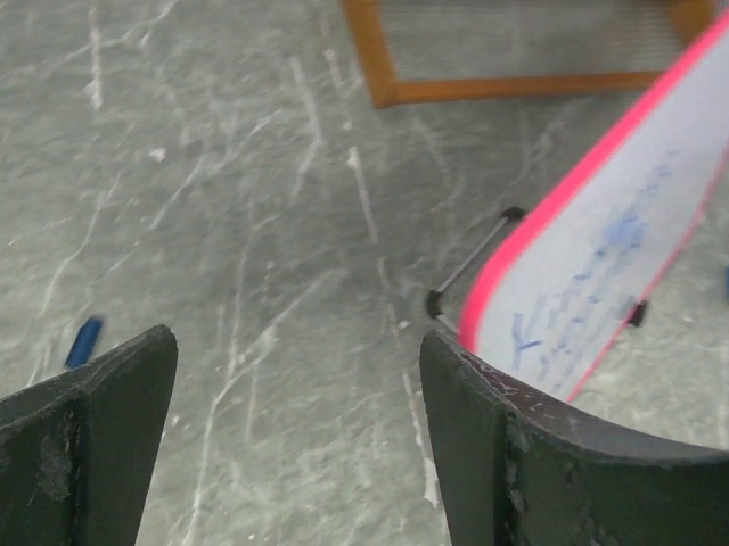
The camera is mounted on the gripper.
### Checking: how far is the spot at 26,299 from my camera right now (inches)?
Its depth is about 13.5 inches.

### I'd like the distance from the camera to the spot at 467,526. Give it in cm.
10.3 centimeters, roughly.

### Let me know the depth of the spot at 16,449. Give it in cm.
About 6.4 centimeters from the camera.

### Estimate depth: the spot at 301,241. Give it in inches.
About 17.0 inches.

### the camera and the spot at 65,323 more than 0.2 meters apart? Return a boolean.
true

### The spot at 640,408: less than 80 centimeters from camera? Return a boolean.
true

